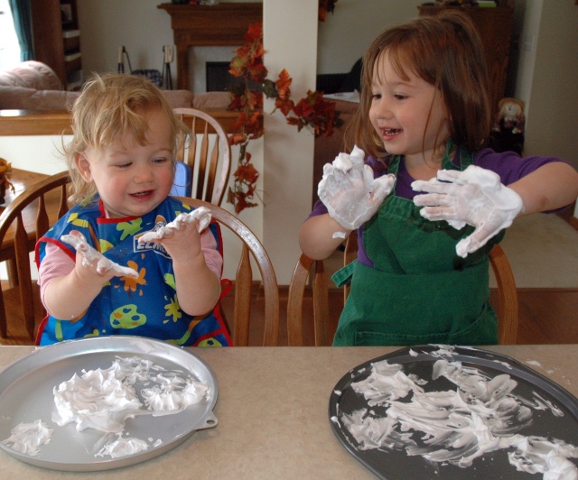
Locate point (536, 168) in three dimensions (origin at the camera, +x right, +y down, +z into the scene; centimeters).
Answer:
(45, -13, 113)

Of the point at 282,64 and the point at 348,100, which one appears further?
the point at 348,100

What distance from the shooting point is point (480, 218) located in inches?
36.3

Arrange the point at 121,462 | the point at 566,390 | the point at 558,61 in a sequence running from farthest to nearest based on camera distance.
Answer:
the point at 558,61 → the point at 566,390 → the point at 121,462

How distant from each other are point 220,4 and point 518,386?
644cm

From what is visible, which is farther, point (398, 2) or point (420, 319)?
point (398, 2)

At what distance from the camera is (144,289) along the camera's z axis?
1.23 meters

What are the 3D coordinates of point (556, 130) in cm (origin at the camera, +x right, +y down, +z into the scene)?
(228, -93, 522)

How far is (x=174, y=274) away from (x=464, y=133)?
2.04ft

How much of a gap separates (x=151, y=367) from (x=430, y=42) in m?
0.76

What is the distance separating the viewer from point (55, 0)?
6.16 m

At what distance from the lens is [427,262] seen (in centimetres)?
122

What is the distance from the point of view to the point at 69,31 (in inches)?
260

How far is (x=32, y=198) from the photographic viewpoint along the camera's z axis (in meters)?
1.42

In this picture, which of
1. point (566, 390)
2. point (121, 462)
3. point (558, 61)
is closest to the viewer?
point (121, 462)

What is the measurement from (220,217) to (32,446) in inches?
25.7

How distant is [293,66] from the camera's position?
2.64m

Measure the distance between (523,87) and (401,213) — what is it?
15.6ft

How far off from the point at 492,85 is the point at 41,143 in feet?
13.6

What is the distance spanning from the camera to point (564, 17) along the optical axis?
16.3ft

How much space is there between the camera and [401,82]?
1138 mm

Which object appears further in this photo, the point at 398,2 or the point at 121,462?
the point at 398,2

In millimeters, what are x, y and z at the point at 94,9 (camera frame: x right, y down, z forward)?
(-2181, -2586, 6875)
